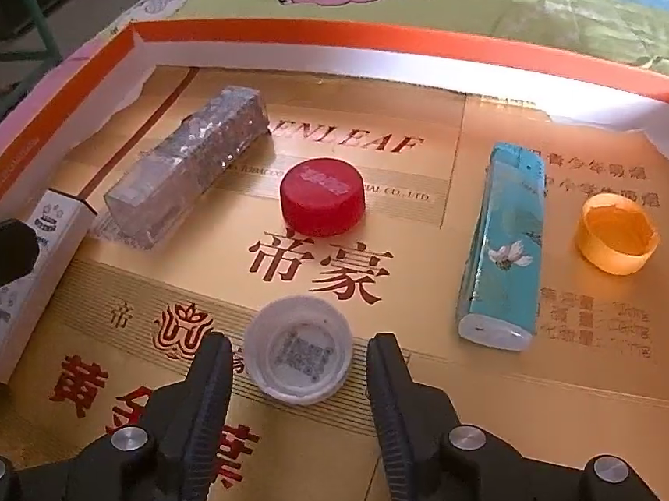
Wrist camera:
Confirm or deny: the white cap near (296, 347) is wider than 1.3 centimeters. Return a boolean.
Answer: True
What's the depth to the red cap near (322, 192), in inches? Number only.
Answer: 6
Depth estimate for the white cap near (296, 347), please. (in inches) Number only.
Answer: 5
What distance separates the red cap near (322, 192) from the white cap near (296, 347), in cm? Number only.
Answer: 5
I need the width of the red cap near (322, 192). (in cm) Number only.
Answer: 3
